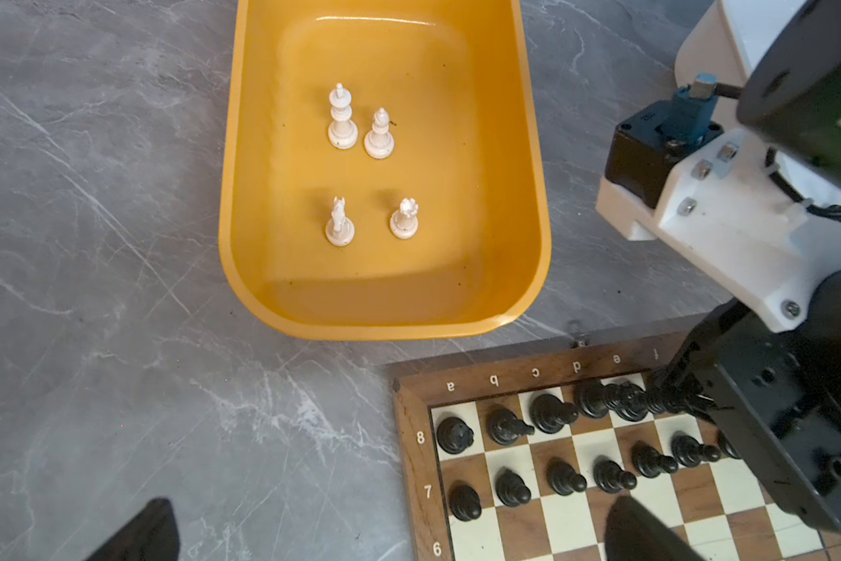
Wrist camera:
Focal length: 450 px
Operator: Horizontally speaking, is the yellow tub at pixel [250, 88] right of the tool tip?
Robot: No.
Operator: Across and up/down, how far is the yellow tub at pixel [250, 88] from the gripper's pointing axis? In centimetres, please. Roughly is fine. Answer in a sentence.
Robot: Shift 8 centimetres left and 6 centimetres up.
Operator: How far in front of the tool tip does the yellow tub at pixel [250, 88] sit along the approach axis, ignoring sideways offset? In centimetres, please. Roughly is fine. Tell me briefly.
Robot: Around 21 centimetres forward.
